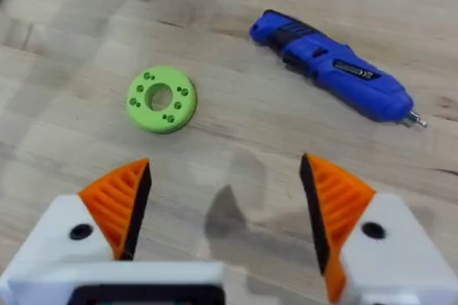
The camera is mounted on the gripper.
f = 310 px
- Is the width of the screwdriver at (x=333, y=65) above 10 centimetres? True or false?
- False.
